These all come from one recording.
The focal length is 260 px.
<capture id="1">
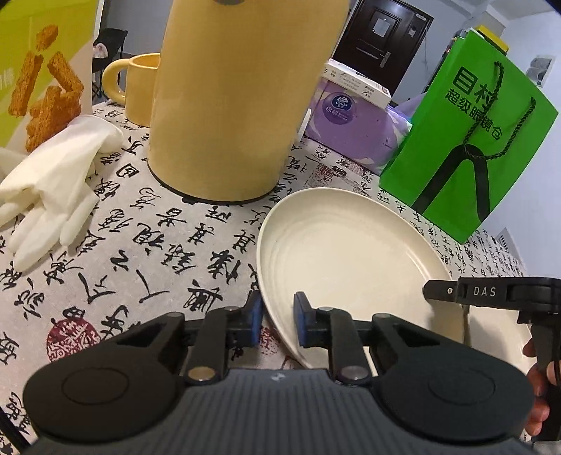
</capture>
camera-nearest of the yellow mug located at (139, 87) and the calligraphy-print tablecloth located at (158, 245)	The calligraphy-print tablecloth
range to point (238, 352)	5.8 inches
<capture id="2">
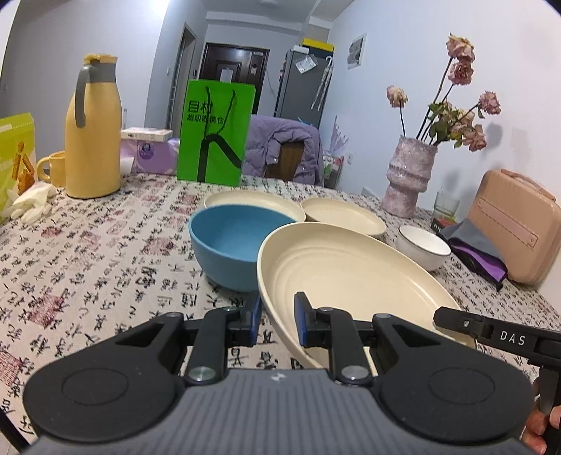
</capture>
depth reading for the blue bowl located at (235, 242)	14.9 inches
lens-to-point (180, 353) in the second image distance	3.2 inches
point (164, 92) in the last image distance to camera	111.2 inches
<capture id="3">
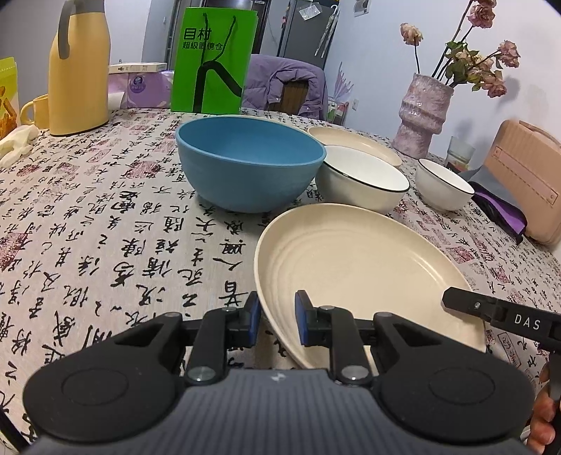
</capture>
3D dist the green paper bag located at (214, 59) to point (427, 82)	21.6 inches
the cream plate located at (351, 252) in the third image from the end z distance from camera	8.9 inches
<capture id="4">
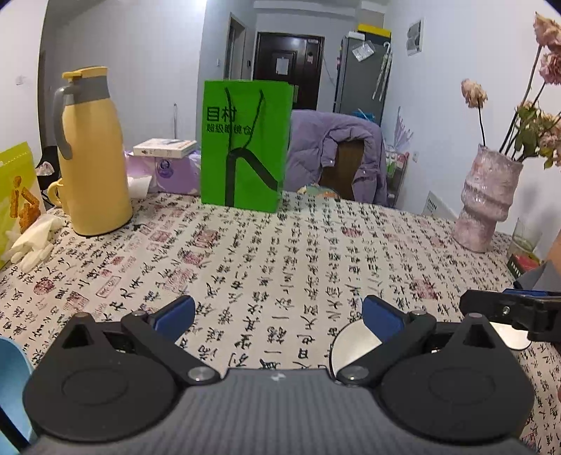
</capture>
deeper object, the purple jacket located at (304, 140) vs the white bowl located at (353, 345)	The purple jacket
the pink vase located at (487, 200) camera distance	17.6 inches
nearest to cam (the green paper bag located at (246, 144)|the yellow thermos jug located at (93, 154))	The yellow thermos jug
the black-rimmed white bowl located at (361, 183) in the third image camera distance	9.5 inches
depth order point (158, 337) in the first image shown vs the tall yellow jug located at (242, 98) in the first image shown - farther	The tall yellow jug located at (242, 98) in the first image shown
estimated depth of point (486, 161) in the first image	10.5 inches
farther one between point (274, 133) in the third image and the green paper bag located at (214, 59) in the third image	The green paper bag located at (214, 59) in the third image
